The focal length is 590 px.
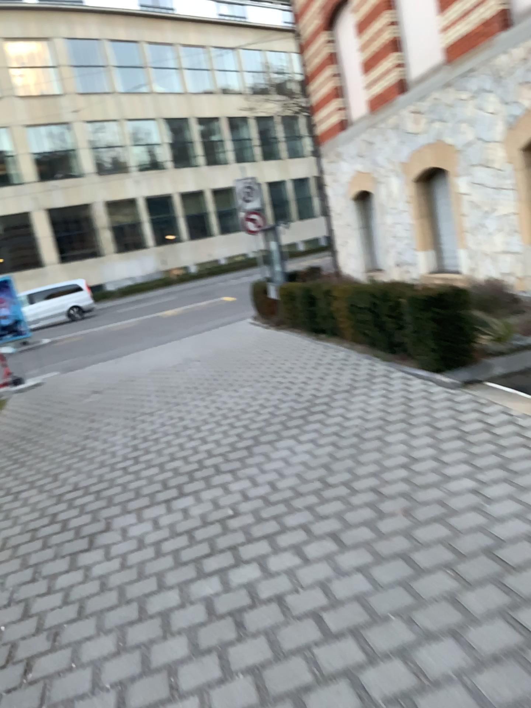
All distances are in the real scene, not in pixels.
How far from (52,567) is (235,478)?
1311 mm

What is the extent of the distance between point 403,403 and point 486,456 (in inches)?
52.5

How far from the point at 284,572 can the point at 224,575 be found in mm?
311

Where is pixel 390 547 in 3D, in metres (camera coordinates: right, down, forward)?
(0.59, 0.95, 2.79)

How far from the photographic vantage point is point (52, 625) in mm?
2791

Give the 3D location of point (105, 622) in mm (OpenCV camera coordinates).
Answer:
(-726, 1260, 2709)

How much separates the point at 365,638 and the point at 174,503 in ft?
6.59

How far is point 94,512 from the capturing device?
4.11 m

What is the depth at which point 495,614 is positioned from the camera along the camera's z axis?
2154mm

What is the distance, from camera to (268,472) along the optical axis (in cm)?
414

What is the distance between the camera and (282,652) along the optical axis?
221 cm

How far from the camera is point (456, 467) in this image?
3.51m

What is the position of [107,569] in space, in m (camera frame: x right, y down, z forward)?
(-0.85, 1.21, 3.22)

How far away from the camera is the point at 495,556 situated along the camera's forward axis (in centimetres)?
252

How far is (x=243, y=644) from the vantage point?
231 cm

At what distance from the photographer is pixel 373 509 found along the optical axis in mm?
3234
